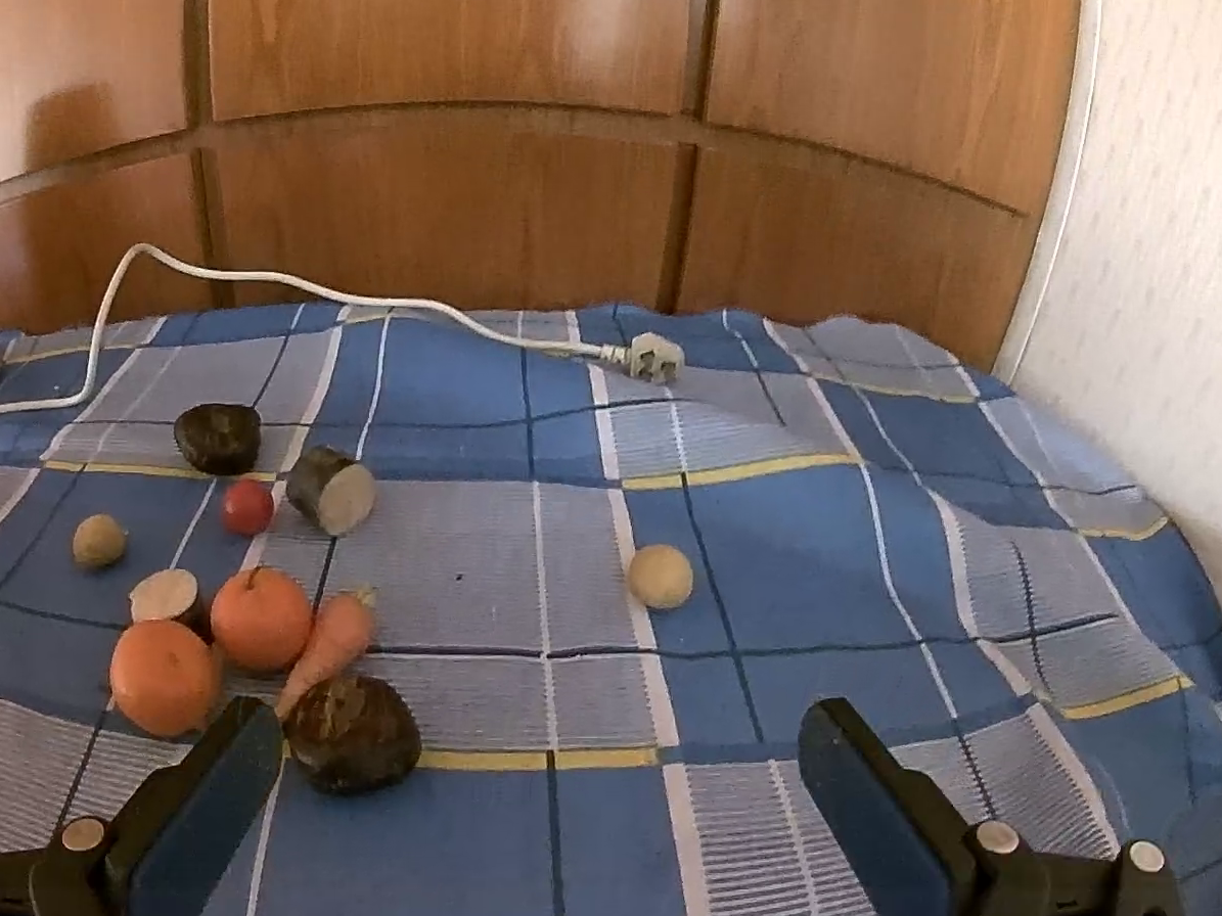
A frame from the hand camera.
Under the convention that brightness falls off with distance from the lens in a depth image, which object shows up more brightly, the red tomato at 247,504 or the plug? The red tomato.
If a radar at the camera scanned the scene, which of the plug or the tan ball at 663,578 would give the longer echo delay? The plug.
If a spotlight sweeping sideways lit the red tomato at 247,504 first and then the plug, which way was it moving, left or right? Right.
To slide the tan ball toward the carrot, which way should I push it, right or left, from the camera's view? Left.
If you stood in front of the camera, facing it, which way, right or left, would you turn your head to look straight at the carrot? Right.
